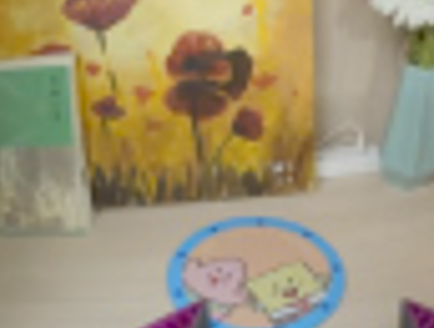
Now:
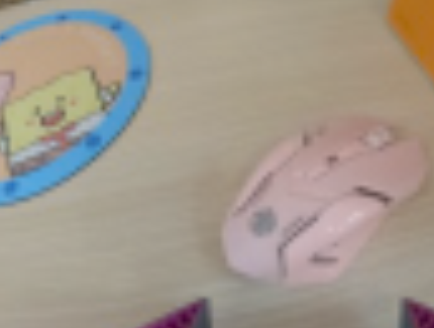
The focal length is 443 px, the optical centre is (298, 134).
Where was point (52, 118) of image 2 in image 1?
[290, 292]
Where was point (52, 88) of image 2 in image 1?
[281, 273]
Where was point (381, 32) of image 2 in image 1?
out of view
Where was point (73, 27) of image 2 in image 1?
[273, 230]
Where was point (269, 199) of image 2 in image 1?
out of view
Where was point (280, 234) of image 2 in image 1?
out of view
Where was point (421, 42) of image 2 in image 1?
out of view
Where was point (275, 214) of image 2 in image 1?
out of view
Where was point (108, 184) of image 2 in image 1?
out of view
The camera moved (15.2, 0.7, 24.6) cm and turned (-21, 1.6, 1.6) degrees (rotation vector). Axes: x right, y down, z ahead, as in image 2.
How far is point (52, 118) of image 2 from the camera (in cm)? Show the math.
Match in image 1: (290, 292)
Lens distortion: too large to triangulate
Depth ≈ 27.8 cm
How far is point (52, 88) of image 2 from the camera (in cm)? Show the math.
Match in image 1: (281, 273)
Lens distortion: too large to triangulate
Depth ≈ 29.8 cm
